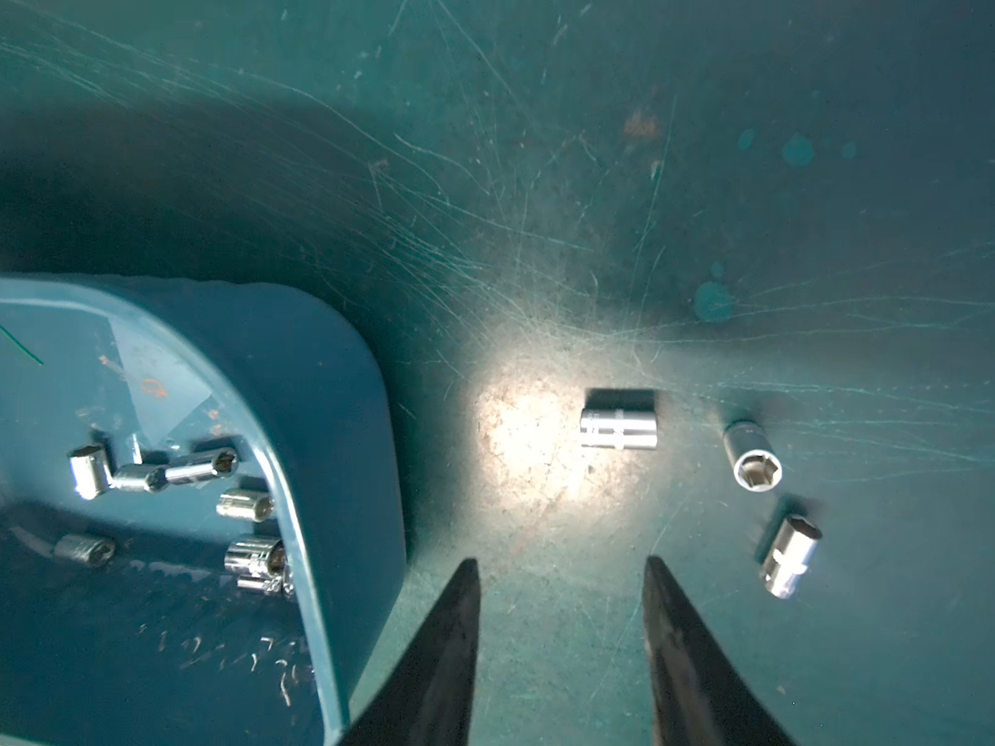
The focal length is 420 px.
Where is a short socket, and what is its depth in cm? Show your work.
Position in the image: (798, 537)
Opposite edges: (772, 594), (806, 520)
Size in the image = sqrt((806 - 772)**2 + (594 - 520)**2) = 81 px
Actual size ~ 2.7 cm
Distance from the camera = focal length * actual size / size in the image = 420 * 2.7 / 81 = 14.0 cm
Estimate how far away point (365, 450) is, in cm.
13.4
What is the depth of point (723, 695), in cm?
6.2
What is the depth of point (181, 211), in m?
0.155
